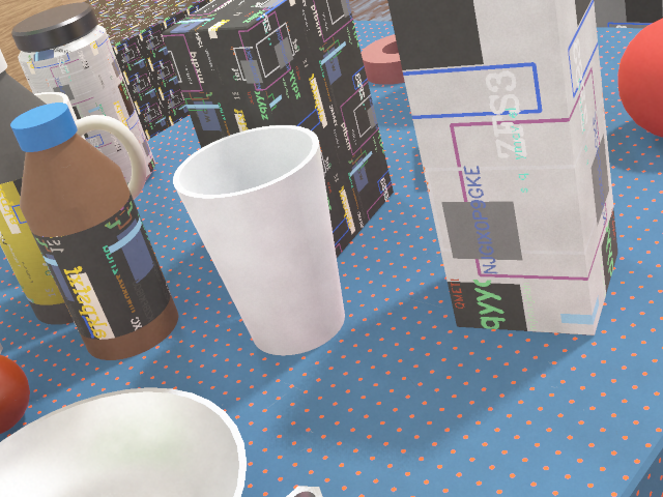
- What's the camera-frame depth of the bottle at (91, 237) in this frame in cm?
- 47.0 centimetres
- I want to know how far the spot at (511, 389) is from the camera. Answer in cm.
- 41.2 centimetres
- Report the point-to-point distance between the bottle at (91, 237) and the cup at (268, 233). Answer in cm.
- 10.3 centimetres
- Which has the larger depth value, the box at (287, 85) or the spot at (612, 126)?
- the spot at (612, 126)
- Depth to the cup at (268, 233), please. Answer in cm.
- 42.8 centimetres
